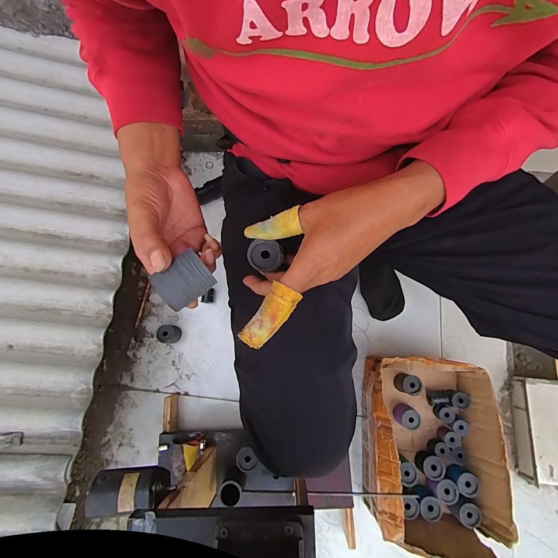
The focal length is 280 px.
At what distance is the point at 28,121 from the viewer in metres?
0.633

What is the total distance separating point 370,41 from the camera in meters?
0.185

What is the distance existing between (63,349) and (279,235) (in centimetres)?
50.9

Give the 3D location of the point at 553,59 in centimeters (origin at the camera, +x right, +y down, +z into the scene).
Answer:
(24.1, -19.2, 24.8)

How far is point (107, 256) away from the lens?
57.9 centimetres

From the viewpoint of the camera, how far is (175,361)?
0.713 metres

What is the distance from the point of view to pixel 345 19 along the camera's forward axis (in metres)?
0.192

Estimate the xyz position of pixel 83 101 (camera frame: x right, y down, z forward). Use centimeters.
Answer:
(-45.7, -41.4, 66.2)

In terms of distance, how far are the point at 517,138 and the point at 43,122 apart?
2.836ft

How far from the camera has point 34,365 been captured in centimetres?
51.3

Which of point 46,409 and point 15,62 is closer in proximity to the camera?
point 46,409

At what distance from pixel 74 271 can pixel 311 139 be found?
54.5 centimetres

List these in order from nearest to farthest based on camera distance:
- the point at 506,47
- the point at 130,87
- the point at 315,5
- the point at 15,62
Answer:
the point at 315,5
the point at 506,47
the point at 130,87
the point at 15,62

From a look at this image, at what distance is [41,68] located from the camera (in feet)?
2.194

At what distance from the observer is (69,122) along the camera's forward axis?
0.646 metres

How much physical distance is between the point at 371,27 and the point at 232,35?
0.098 metres

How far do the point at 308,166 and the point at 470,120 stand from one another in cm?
16.9

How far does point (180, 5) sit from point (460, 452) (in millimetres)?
835

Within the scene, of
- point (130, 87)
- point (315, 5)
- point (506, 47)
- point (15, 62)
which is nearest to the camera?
point (315, 5)

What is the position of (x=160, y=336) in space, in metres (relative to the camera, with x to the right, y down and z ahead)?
(-0.285, 0.138, 0.680)

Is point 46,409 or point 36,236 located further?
point 36,236

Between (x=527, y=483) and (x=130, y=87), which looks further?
(x=527, y=483)

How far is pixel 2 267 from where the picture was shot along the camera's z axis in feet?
1.809
